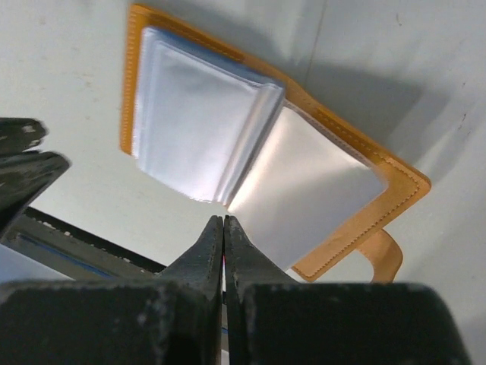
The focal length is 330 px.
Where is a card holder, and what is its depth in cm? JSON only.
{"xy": [299, 211], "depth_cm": 17.6}
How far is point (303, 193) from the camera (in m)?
0.169
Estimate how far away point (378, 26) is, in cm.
12.4
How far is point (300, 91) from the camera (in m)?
0.150
